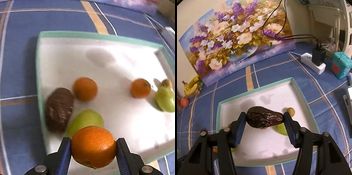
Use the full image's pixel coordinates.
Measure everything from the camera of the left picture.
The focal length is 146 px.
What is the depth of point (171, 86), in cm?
27.0
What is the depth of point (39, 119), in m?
0.18
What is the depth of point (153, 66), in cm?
31.0
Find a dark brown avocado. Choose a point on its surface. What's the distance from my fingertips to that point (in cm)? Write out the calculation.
Where the fingertips would meet: at (91, 140), depth ≈ 13.1 cm
Dark brown avocado: at (58, 112), depth ≈ 17.0 cm
Ahead = object depth − fingertip depth = 17.0 − 13.1 = 3.9 cm
Right of the fingertips ≈ -3.8 cm
Down from the fingertips ≈ -2.3 cm
Total distance = √(ahead² + right² + down²) = √(3.9² + (-3.8)² + (-2.3)²) = 5.9 cm
